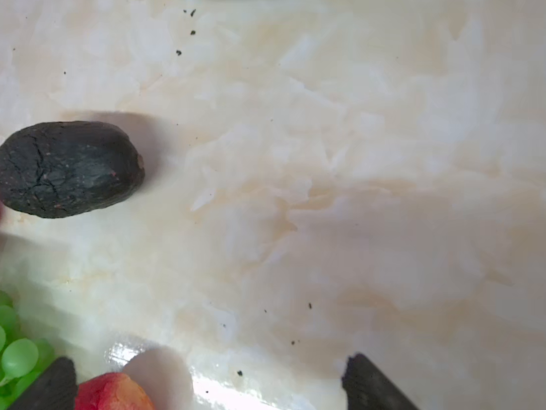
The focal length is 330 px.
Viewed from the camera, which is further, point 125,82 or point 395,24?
point 125,82

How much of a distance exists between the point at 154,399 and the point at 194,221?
0.309 feet

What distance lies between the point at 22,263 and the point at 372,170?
0.230m

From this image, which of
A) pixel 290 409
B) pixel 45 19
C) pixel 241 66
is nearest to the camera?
pixel 290 409

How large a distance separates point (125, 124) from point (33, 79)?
0.324 ft

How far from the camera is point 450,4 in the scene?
18.7cm

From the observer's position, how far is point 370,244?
178 mm

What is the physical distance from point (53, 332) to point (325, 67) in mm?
225

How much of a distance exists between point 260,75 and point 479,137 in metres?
0.112

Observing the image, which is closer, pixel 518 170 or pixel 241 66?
pixel 518 170

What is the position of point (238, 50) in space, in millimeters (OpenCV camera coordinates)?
(-22, -90, 202)

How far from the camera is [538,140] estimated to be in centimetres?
17.4

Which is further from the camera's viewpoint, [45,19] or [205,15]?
[45,19]

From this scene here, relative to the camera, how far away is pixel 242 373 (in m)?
0.177

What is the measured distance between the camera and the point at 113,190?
0.166 meters

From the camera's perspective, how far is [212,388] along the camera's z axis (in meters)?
0.178

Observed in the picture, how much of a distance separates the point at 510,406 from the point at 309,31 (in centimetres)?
18.8

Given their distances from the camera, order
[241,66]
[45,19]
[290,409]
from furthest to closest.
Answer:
[45,19]
[241,66]
[290,409]

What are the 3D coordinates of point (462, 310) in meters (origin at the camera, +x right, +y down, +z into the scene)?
(0.080, 0.043, 0.169)

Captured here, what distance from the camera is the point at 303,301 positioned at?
0.585ft

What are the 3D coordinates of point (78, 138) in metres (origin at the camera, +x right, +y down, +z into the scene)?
(-0.104, -0.033, 0.160)

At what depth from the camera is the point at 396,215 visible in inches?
7.00

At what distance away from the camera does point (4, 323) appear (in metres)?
0.179
